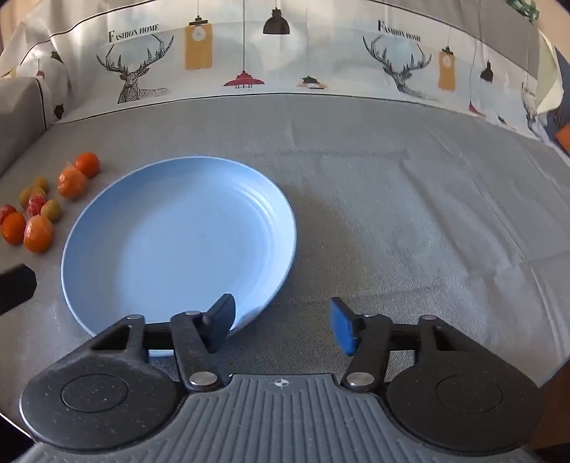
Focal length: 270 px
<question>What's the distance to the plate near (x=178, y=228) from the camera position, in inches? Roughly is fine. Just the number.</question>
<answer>9</answer>
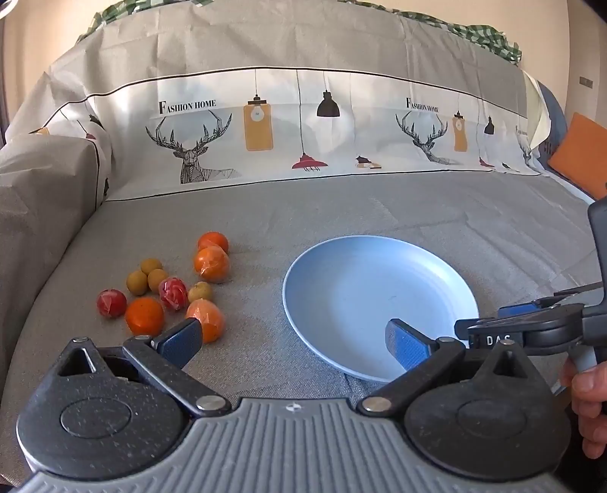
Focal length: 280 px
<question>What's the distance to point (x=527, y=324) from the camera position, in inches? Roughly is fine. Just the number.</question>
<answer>5</answer>
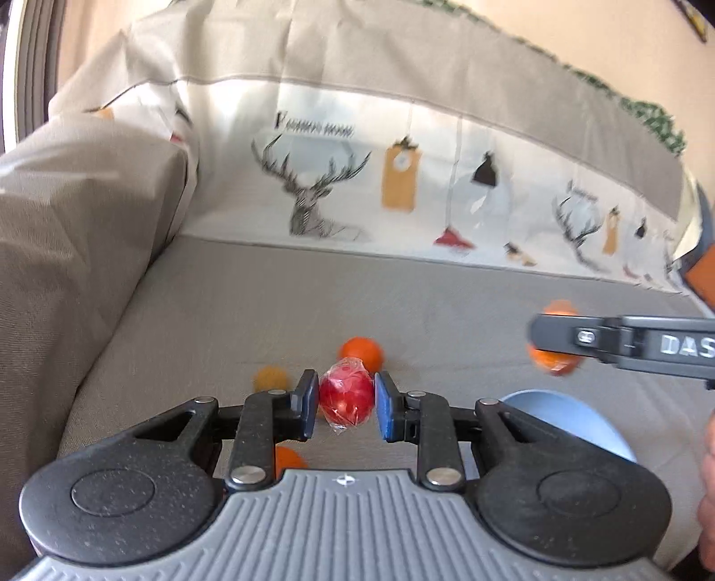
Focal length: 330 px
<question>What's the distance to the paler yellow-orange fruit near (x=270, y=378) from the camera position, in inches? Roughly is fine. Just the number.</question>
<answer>10</answer>
